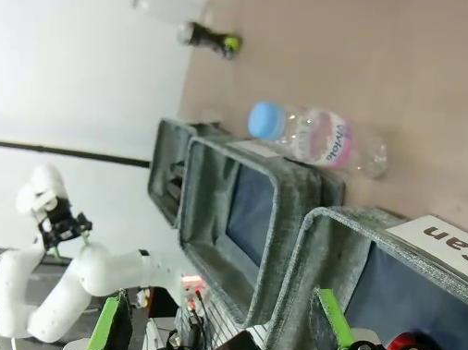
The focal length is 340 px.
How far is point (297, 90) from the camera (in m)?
0.50
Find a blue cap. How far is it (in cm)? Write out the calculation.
Pixel: (268, 115)
Edge pixels: (262, 137), (271, 102)
Apparent span = √((271 - 262)² + (137 - 102)²) = 36 px
Actual span ≈ 3.1 cm
Depth = focal length × actual span / apparent span = 340 × 3.1 / 36 = 29.3 cm
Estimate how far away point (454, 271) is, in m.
0.19
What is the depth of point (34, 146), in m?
1.29
